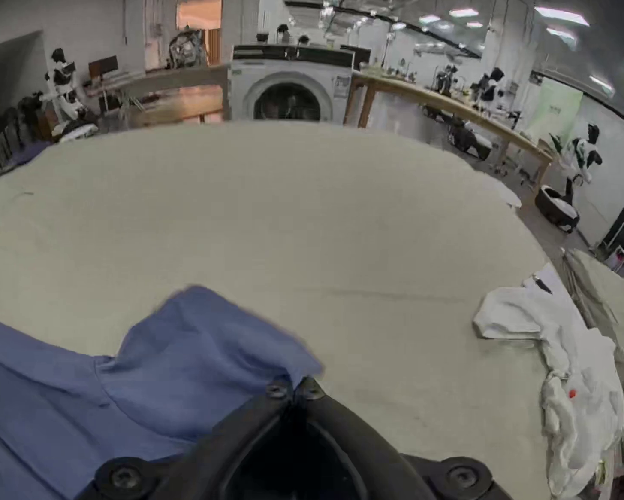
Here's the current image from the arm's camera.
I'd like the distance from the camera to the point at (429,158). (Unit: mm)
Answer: Roughly 666 millimetres
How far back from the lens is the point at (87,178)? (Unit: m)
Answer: Roughly 0.388 metres
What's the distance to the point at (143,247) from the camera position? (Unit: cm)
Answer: Roughly 27.1 centimetres
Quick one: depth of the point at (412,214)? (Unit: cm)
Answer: Roughly 40.5 centimetres
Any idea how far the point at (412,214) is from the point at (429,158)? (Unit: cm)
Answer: Roughly 38.8 centimetres
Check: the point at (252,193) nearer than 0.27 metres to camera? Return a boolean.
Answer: False
